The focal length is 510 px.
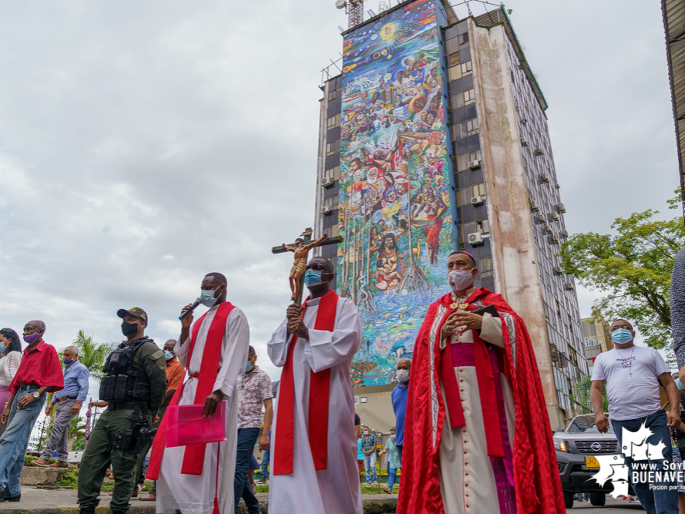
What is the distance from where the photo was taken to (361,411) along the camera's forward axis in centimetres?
2978

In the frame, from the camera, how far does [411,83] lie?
114ft

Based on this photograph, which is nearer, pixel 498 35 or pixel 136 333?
pixel 136 333

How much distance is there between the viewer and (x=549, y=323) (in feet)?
98.9

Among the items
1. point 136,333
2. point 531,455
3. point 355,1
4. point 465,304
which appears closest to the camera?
point 531,455

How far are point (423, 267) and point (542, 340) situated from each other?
782 cm

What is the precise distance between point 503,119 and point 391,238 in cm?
1123

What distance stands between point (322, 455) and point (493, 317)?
169 cm

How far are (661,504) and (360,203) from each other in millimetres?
30520

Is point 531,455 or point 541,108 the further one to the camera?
point 541,108

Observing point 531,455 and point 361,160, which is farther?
point 361,160

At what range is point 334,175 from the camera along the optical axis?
3900cm

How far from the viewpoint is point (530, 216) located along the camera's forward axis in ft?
102

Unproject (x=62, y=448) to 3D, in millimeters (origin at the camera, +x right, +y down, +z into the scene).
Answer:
(-4592, 3144, 8513)

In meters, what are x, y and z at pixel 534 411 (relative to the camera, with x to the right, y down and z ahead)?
(1.35, 1.09, 3.56)

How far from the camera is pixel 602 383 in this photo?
5.60m

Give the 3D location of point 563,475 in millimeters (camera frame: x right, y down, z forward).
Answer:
(3345, 3307, 7642)

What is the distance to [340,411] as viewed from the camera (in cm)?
417

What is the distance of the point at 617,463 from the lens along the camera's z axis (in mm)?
6322

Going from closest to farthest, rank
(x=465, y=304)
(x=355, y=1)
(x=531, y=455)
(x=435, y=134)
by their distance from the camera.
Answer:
(x=531, y=455) → (x=465, y=304) → (x=435, y=134) → (x=355, y=1)

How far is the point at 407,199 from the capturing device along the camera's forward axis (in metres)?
32.5

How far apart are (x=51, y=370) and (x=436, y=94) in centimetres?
3153

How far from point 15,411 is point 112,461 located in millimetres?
2417
